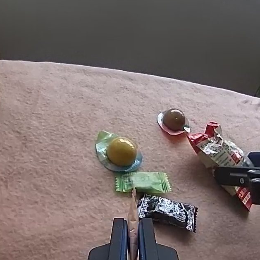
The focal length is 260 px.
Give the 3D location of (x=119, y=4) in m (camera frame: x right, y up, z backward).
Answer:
(-0.031, 0.373, -0.687)

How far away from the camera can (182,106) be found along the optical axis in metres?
0.34

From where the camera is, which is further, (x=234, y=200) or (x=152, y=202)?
(x=234, y=200)

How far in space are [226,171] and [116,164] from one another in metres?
0.10

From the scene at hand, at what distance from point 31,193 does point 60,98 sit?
0.13 metres

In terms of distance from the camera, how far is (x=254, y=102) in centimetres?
41.8

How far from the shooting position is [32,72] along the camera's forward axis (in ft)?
1.00

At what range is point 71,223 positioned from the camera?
17.3cm

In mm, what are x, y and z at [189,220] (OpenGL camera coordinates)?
(48, -72, -191)

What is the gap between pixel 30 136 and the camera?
226mm

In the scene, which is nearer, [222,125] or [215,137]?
[215,137]

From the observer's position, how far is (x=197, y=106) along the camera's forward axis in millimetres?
347

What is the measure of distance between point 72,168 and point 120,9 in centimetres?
62.4

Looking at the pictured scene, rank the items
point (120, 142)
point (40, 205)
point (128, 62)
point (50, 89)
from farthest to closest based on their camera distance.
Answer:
point (128, 62), point (50, 89), point (120, 142), point (40, 205)

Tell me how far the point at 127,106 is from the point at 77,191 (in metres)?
0.14

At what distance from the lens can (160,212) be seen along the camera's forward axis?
0.19m

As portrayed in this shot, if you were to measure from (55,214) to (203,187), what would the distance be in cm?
14.1

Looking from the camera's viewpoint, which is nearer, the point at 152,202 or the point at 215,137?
the point at 152,202

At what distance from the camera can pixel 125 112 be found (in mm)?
292

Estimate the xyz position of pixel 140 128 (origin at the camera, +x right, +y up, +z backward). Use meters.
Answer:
(0.012, 0.001, -0.278)

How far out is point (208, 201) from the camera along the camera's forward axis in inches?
8.81

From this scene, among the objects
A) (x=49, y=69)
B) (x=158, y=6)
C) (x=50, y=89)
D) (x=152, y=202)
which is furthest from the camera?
(x=158, y=6)

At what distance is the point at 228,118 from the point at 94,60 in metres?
0.55
